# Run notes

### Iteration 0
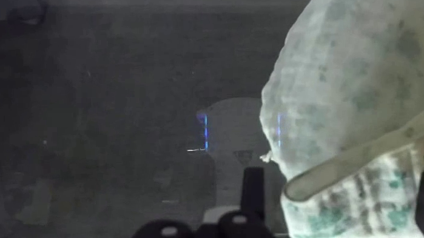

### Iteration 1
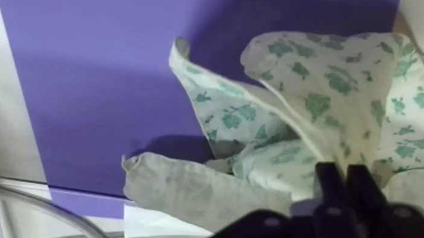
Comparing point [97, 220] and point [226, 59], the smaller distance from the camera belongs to point [226, 59].
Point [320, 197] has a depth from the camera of 0.14 m.
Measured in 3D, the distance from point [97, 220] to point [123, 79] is 0.16 m.
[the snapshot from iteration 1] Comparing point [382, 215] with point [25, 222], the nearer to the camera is point [382, 215].
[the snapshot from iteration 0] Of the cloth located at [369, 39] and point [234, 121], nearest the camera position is the cloth located at [369, 39].
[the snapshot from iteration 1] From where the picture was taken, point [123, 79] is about 0.34 m away.
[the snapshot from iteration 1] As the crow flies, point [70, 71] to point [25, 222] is 0.18 m.
